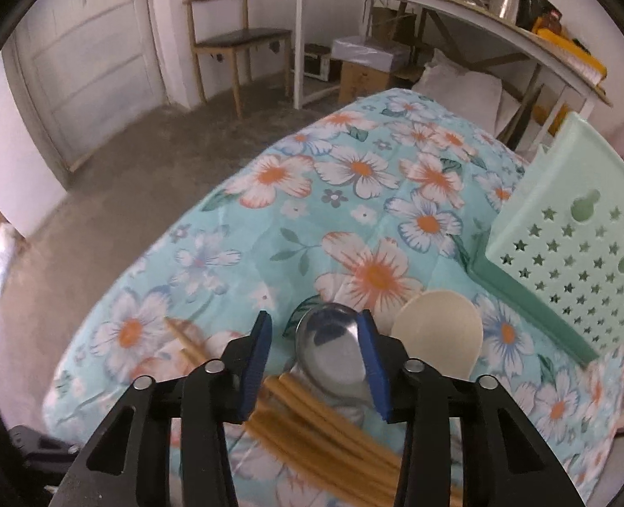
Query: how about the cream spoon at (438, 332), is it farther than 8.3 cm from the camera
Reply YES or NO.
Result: YES.
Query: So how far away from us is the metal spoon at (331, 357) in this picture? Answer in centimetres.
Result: 12 cm.
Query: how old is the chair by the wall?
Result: can't tell from the photo
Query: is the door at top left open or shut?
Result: shut
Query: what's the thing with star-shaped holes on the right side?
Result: a pale green plastic basket
